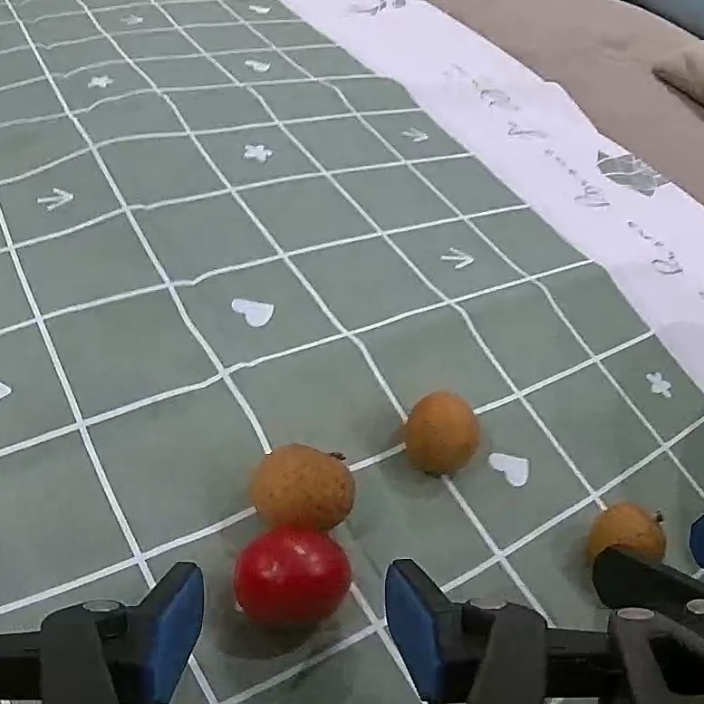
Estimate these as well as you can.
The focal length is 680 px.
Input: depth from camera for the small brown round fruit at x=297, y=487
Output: About 18 cm from the camera.
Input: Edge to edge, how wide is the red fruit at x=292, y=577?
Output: That'd be about 3 cm.
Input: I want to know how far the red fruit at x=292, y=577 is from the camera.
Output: 16 cm or so.
